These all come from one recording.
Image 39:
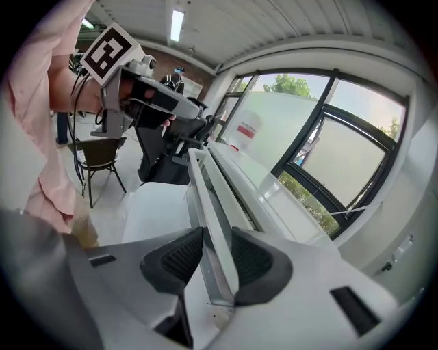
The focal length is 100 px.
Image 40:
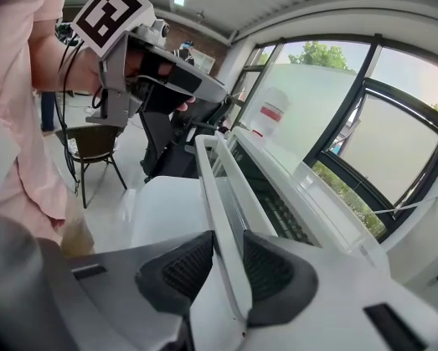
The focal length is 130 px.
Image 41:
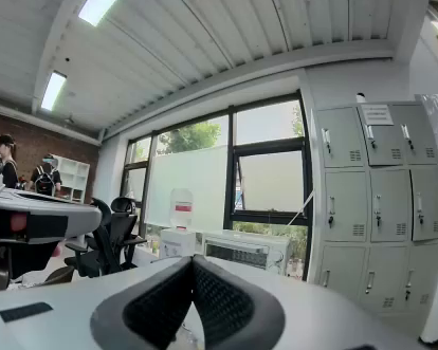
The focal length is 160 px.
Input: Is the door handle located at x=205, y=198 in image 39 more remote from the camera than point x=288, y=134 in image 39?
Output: No.
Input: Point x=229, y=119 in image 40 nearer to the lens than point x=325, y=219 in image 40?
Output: No.
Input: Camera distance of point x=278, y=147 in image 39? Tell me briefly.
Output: Somewhere near 48.2 in.
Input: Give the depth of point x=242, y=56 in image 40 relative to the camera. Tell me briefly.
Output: 84.8 in from the camera.
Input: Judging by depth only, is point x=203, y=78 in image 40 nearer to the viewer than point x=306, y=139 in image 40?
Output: Yes.
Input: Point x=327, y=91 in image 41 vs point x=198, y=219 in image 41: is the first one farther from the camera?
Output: No.
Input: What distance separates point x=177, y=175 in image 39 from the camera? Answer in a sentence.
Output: The camera is 27.8 in from point x=177, y=175 in image 39.
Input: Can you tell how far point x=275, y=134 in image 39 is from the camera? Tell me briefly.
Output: Depth: 50.1 in.
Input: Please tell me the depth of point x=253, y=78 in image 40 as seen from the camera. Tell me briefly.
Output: About 82.0 in.
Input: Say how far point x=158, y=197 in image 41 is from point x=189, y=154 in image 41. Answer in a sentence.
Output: It's about 36.5 in.
